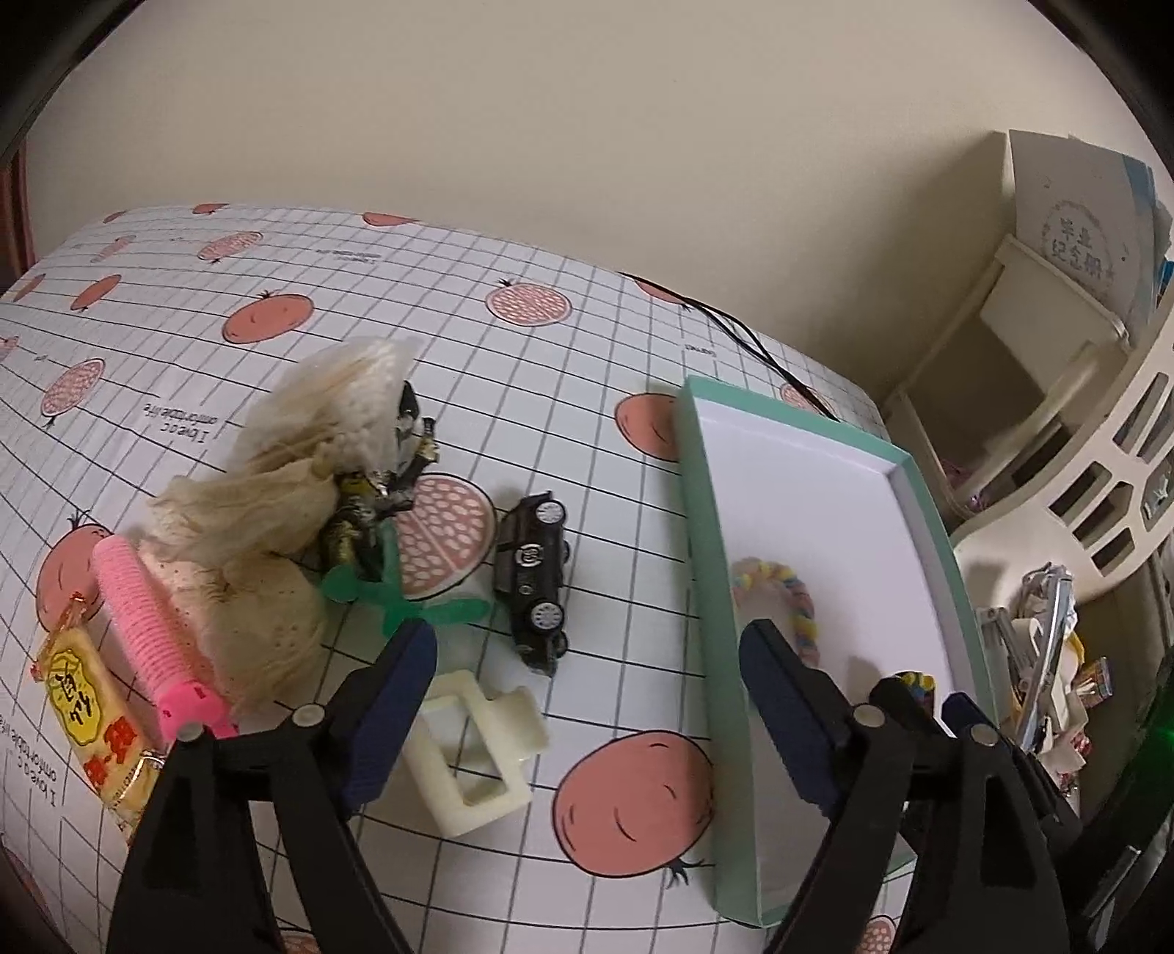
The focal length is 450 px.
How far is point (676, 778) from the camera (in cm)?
15.9
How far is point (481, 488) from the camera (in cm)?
21.4
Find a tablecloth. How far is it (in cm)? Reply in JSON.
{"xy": [294, 307], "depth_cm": 25.1}
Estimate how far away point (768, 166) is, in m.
0.331
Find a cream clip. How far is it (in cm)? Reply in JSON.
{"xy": [468, 754], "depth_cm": 14.5}
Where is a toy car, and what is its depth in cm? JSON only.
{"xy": [534, 574], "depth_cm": 16.3}
